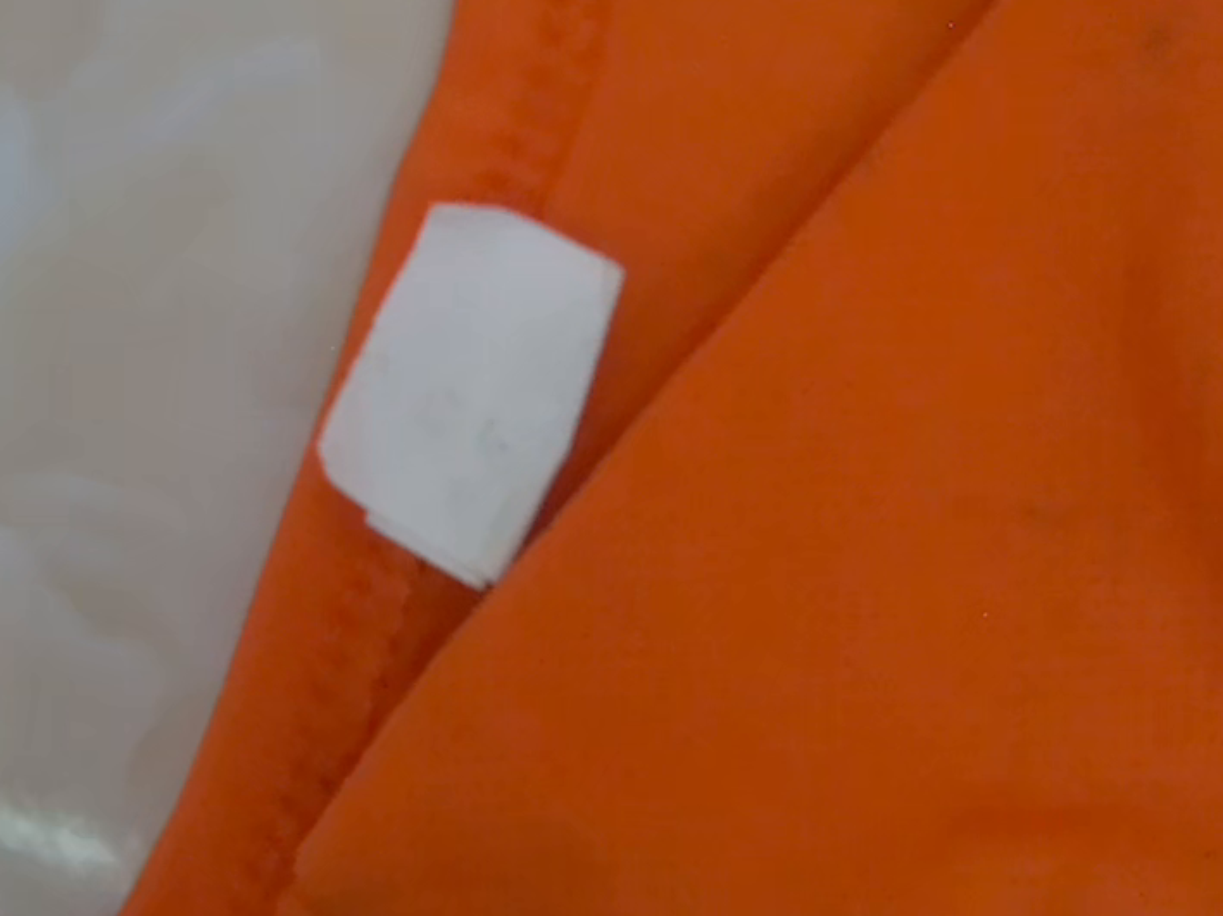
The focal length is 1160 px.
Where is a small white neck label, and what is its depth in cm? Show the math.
Pixel: (447, 437)
Edge pixels: (395, 541), (546, 229)
Size in the image = √((546 − 395)² + (541 − 229)²) = 347 px
Actual size ≈ 2.7 cm
Distance = focal length × actual size / size in the image = 1160 × 2.7 / 347 = 9.0 cm
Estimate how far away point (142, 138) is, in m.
0.098
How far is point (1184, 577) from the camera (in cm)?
9.2
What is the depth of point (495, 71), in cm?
9.6
